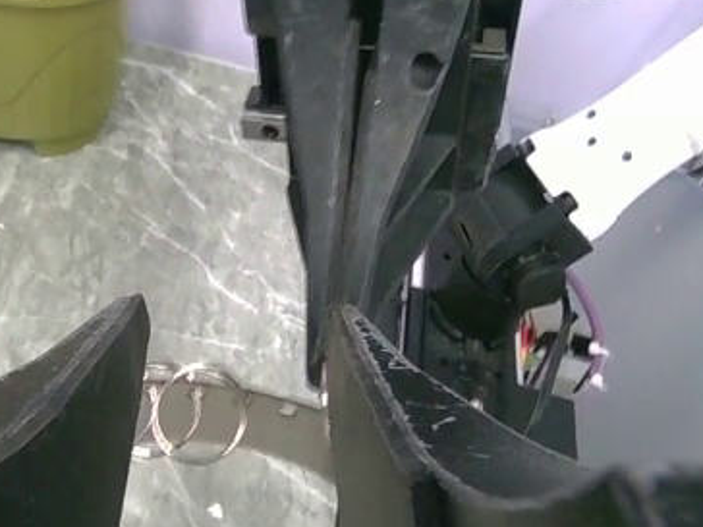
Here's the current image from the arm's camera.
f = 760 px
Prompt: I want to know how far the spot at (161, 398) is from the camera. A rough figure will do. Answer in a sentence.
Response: Relative to the camera, the spot at (161, 398) sits at a depth of 48 cm.

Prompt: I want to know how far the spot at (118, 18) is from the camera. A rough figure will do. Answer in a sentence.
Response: Relative to the camera, the spot at (118, 18) sits at a depth of 53 cm.

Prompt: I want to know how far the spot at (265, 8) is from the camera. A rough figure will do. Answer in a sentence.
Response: Relative to the camera, the spot at (265, 8) sits at a depth of 19 cm.

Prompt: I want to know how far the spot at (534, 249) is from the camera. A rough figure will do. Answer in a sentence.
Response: Relative to the camera, the spot at (534, 249) sits at a depth of 47 cm.

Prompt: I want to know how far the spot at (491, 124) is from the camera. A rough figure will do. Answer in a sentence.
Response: Relative to the camera, the spot at (491, 124) sits at a depth of 22 cm.

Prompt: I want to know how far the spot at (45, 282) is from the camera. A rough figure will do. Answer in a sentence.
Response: Relative to the camera, the spot at (45, 282) sits at a depth of 51 cm.

